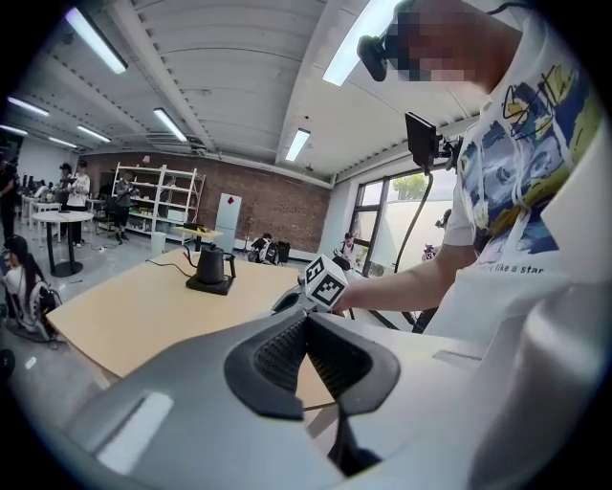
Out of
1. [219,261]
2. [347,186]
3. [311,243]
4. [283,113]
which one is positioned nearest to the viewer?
[219,261]

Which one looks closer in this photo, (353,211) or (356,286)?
(356,286)

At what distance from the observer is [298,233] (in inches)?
173.17

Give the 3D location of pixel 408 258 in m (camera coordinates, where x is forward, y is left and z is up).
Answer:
(2.067, -1.700, -0.268)

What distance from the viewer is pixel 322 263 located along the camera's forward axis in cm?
28.2

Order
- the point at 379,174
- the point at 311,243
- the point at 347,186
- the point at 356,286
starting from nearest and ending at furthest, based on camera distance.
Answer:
the point at 356,286 < the point at 379,174 < the point at 347,186 < the point at 311,243

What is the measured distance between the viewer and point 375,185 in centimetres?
307.6

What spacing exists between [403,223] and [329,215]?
2352 millimetres

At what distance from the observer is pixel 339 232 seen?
12.137 feet

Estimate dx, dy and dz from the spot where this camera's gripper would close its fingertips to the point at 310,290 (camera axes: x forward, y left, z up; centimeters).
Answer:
(14.7, -0.1, -3.5)

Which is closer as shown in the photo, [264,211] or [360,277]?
[360,277]

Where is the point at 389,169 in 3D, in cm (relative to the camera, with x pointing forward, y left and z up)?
(240.5, -164.4, 141.8)

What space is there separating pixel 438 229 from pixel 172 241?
5.546 metres

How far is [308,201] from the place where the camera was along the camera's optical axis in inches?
170.11

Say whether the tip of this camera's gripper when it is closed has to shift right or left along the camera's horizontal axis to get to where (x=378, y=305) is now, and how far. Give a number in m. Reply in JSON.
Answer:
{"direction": "right", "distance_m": 0.159}

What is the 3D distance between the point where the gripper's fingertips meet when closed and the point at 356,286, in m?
0.234

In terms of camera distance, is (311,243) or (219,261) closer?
(219,261)

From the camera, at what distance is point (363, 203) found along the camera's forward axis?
340.1cm

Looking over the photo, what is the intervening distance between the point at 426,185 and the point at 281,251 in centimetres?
362.6

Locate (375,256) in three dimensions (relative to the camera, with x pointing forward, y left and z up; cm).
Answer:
(278.6, -144.0, -27.6)

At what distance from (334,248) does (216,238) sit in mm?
3053

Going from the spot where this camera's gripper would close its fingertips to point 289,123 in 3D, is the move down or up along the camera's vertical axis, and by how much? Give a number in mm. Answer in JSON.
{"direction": "up", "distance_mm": 2120}

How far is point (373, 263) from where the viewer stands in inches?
109.62

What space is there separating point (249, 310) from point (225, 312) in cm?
9.5

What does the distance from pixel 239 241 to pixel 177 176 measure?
104.03 inches

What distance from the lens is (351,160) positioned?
304.9cm

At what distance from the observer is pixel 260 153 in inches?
136.45
